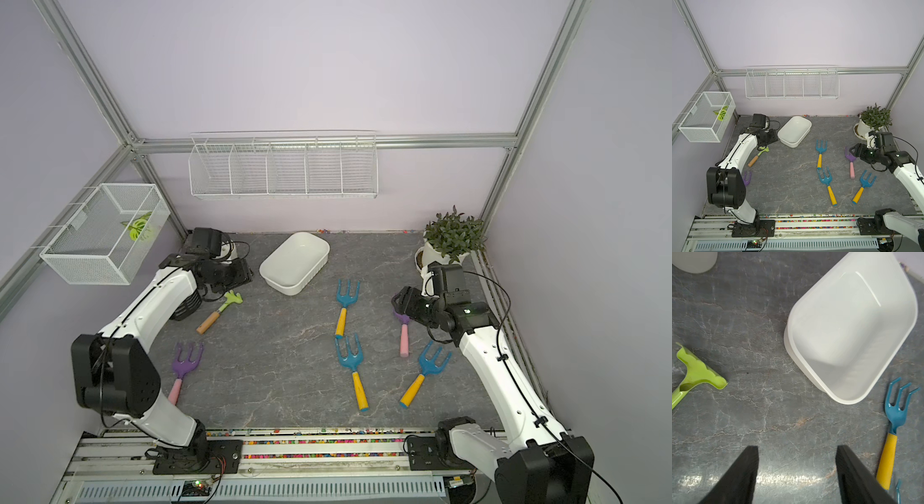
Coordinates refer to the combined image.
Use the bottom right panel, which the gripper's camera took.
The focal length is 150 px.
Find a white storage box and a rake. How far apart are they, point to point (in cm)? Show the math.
White storage box: at (852, 329), depth ≈ 30.4 cm
Rake: at (690, 379), depth ≈ 20.0 cm
Offset in the image plane ≈ 27.1 cm
Depth offset = 30.4 - 20.0 = 10.4 cm
Straight-line distance = √(offset in the image plane² + depth offset²) = √(27.1² + 10.4²) = 29.0 cm
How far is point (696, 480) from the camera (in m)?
0.207
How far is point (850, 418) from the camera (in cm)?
29.6
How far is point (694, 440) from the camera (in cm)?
20.7
